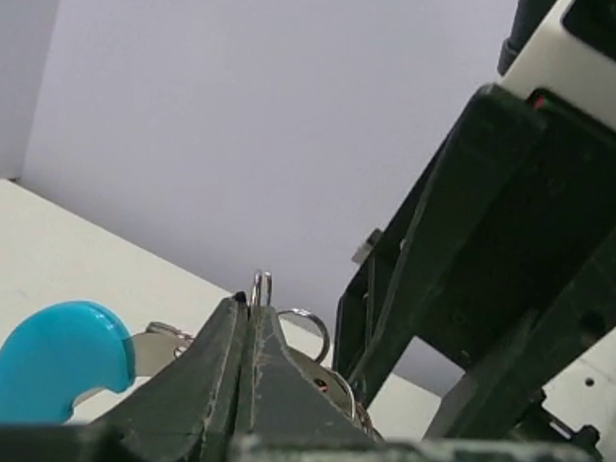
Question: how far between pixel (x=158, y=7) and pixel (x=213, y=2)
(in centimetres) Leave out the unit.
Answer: 8.3

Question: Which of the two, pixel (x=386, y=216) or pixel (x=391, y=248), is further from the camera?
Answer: pixel (x=386, y=216)

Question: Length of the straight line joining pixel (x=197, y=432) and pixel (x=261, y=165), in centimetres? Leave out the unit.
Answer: 79.6

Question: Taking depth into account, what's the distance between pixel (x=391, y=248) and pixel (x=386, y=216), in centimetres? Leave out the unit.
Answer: 58.8

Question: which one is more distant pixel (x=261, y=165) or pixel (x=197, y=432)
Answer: pixel (x=261, y=165)

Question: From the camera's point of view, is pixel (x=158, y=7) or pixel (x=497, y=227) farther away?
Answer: pixel (x=158, y=7)

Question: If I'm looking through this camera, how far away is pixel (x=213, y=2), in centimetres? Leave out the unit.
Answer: 84.0

